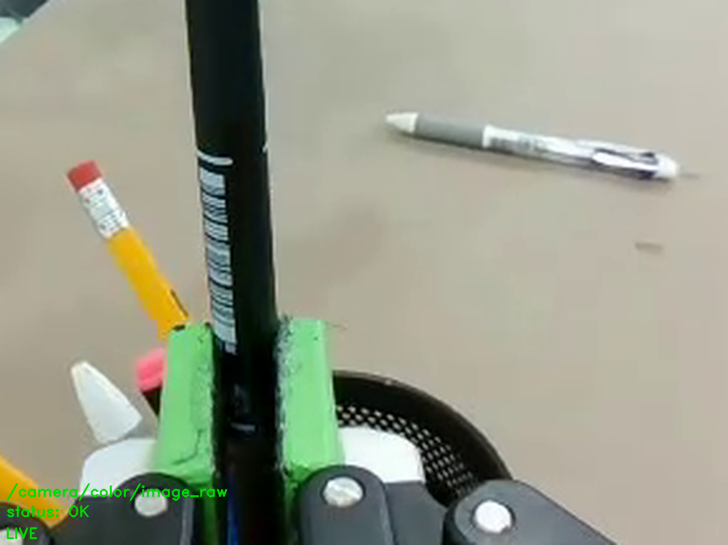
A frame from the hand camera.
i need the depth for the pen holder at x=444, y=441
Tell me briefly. Close to 19.9cm.
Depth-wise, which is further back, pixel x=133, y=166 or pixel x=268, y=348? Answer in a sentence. My answer is pixel x=133, y=166.
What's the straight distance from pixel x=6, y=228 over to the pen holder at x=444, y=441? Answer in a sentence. It's about 28.0cm.
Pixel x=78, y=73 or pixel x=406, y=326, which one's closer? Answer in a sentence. Pixel x=406, y=326 is closest.
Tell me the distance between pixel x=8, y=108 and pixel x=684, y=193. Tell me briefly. Around 36.1cm.
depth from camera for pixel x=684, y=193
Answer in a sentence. It's 40.1cm away.
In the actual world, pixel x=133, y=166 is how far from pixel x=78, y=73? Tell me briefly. Straight line: 11.1cm.
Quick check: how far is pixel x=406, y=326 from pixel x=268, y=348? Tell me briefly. Somewhere around 21.6cm.
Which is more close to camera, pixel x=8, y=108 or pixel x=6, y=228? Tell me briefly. Should be pixel x=6, y=228.
